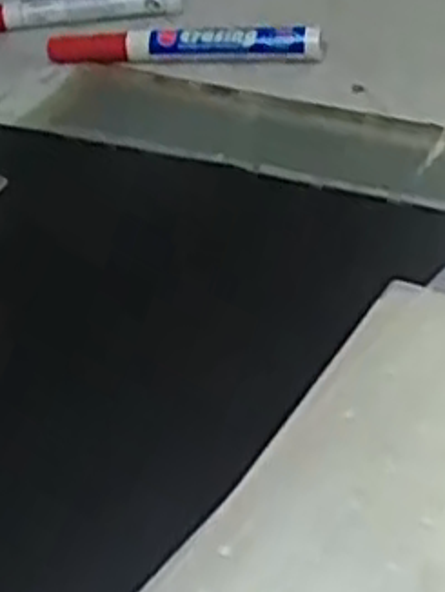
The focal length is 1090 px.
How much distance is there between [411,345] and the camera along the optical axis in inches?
14.00

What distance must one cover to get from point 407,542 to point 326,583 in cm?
2.5

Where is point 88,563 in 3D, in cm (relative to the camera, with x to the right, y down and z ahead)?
(-4.0, 7.9, 33.0)

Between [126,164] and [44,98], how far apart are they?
7.8 cm

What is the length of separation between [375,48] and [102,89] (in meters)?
0.14

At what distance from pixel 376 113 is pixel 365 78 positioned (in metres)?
0.04

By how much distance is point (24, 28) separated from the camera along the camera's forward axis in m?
0.59

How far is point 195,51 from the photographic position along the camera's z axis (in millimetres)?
543

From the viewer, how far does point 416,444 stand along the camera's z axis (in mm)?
327

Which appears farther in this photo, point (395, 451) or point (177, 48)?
point (177, 48)

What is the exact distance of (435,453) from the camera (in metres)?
0.32

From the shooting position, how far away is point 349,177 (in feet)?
1.48

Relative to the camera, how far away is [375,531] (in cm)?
30.6

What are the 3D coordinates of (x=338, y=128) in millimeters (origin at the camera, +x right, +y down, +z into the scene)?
(52, -76, 487)

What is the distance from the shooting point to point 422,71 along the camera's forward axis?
0.52m

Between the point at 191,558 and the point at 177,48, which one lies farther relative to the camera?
the point at 177,48

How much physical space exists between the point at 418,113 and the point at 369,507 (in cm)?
23.2

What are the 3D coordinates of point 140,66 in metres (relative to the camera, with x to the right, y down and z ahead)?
(-0.042, -0.118, 0.550)

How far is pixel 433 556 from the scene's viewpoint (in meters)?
0.30

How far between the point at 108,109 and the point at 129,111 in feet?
0.04
